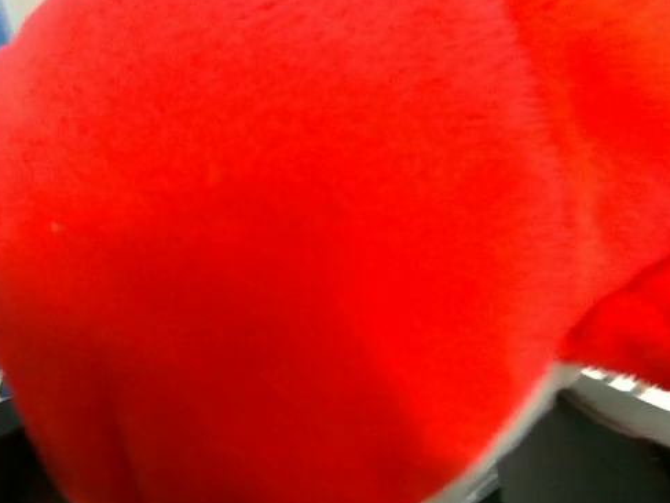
I'd like the distance from the camera to the spot at pixel <484, 229>.
A. 2.6in
B. 1.7in
C. 1.2in
D. 3.9in
A. 2.6in
I'd like the distance from the camera to the spot at pixel <109, 449>.
A. 0.8in
B. 3.0in
C. 1.6in
D. 5.9in
B. 3.0in
I'd like the distance from the camera to the spot at pixel <92, 412>.
A. 1.9in
B. 3.0in
B. 3.0in
I'd like the distance from the camera to the spot at pixel <358, 408>.
A. 16.0in
B. 8.9in
C. 2.7in
D. 4.9in
C. 2.7in
I'd like the distance from the camera to the spot at pixel <18, 305>.
A. 2.8in
B. 5.9in
A. 2.8in
I'd like the distance from the camera to the spot at pixel <245, 481>.
A. 2.9in
B. 4.2in
A. 2.9in
Estimate depth: the spot at pixel <590, 408>.
A. 3.4in
B. 1.7in
A. 3.4in
